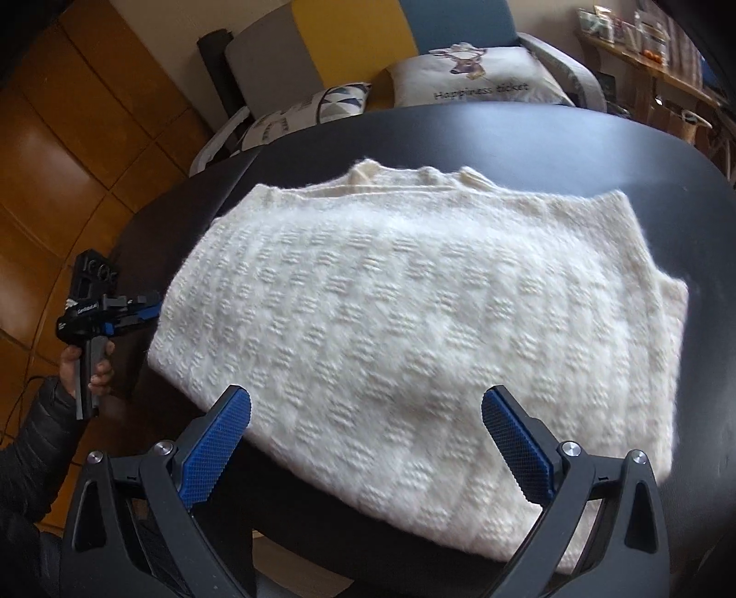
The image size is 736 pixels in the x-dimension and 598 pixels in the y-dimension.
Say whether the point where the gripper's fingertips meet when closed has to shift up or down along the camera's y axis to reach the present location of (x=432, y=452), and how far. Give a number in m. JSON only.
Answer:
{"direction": "down", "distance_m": 0.032}

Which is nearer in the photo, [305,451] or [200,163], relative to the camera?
[305,451]

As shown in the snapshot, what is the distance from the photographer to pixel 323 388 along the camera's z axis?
5.97 inches

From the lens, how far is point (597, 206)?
15.9cm

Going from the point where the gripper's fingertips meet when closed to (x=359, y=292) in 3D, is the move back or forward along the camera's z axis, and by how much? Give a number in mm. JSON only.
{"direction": "forward", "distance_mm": 43}

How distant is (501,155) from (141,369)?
0.540 m

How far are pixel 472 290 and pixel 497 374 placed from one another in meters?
0.050

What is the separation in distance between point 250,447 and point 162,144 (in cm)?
166.0

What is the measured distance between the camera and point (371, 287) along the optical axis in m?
0.171

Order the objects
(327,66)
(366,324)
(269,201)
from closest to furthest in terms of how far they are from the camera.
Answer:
(366,324)
(269,201)
(327,66)

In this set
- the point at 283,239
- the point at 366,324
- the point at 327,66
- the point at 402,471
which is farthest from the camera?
the point at 327,66

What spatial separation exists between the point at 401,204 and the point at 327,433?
0.579ft

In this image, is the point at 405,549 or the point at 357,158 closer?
the point at 405,549

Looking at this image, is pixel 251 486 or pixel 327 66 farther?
pixel 327 66

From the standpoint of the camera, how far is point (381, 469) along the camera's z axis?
12.6cm

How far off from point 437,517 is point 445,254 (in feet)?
0.485

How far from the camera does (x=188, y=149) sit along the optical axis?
4.014ft

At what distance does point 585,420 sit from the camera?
0.320 ft

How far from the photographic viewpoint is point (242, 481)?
18.4cm

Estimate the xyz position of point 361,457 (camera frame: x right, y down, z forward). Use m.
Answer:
(-0.002, 0.075, 0.132)

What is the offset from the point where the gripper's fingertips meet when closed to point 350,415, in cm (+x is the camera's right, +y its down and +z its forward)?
(-0.9, 1.8, 1.3)

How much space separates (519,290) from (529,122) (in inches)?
11.36

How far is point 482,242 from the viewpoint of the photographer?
167mm

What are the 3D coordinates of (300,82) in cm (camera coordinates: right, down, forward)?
(-25.7, -89.5, 83.3)

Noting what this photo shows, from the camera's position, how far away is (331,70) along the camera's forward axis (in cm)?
77.8

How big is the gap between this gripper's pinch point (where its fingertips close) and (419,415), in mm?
30

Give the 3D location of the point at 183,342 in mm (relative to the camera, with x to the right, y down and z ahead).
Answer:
(-157, 28, 209)
